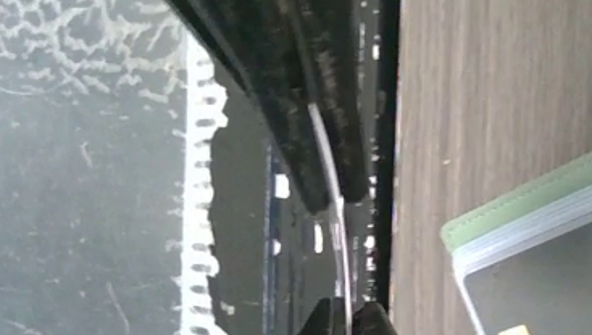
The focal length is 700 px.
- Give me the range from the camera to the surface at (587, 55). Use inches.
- 9.5in.
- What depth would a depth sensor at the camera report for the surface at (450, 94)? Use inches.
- 11.0in.
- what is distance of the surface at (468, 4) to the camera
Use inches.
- 10.9in.
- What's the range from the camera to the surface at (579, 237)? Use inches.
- 8.6in.
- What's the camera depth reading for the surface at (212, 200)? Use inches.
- 14.4in.
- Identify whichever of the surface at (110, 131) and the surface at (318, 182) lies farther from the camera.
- The surface at (110, 131).
